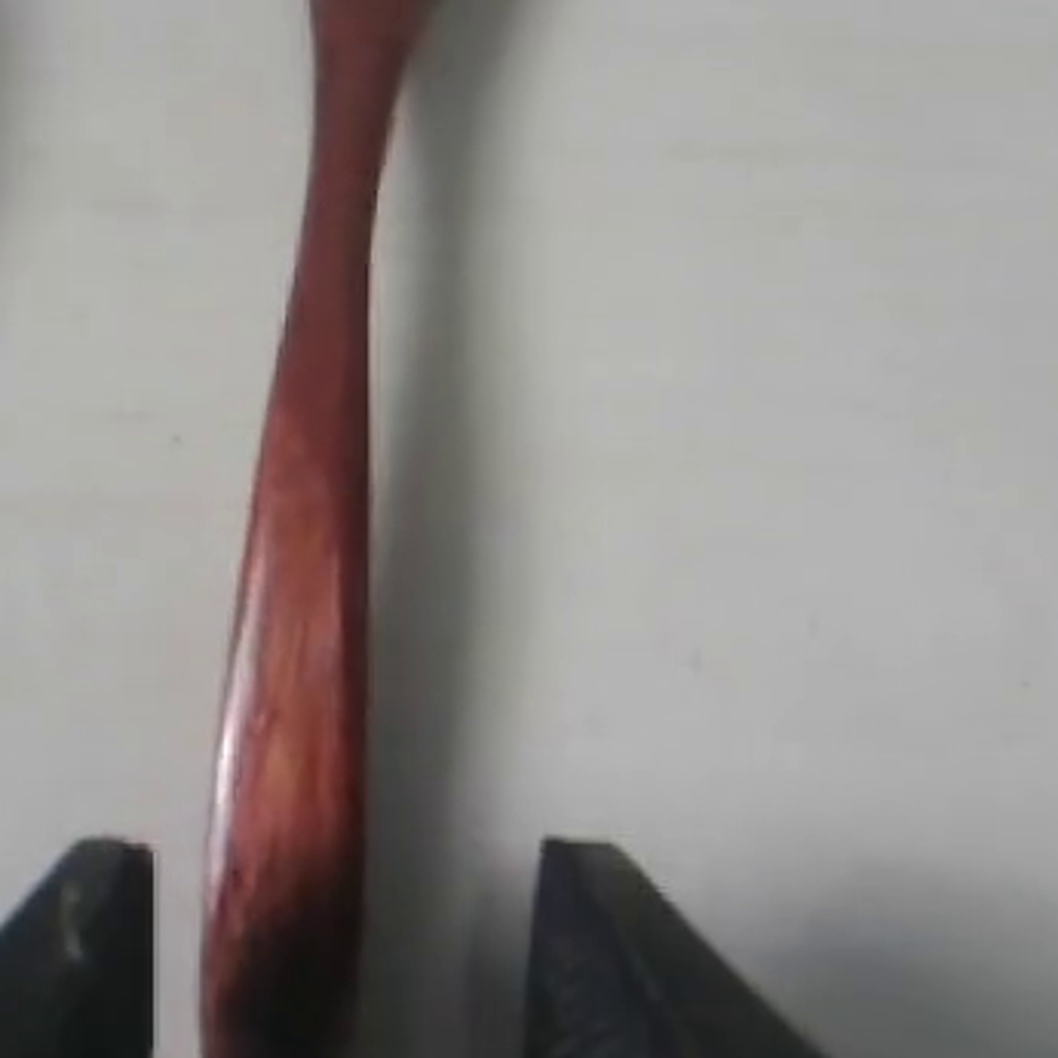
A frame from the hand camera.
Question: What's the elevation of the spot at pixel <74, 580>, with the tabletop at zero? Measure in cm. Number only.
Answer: 0

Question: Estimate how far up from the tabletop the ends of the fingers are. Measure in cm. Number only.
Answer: 3

